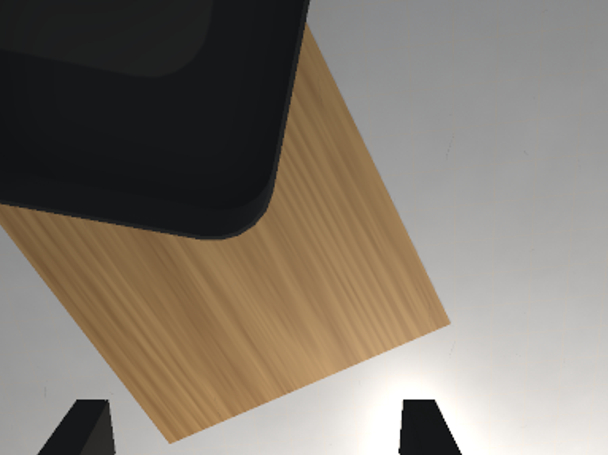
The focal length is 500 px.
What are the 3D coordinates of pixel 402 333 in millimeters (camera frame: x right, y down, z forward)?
(72, 77, 370)

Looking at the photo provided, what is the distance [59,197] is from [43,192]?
0.011 m

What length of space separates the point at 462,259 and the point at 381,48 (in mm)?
153

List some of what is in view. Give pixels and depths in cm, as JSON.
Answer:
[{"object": "tray", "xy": [119, 67], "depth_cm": 29.5}]

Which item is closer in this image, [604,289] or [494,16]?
[494,16]

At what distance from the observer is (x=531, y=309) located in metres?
0.364

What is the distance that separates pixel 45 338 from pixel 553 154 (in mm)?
375

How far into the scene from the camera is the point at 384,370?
0.382 metres

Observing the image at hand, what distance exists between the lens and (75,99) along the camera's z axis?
0.301 m

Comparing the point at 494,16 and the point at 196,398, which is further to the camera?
the point at 196,398

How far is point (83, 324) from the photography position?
1.191 feet

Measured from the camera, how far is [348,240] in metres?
0.342

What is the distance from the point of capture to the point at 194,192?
1.065 ft

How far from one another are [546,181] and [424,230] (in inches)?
3.33

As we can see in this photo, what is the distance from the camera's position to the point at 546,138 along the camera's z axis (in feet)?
1.044

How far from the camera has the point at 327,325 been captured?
366mm

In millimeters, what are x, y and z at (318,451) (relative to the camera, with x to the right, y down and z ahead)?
(11, 180, 410)
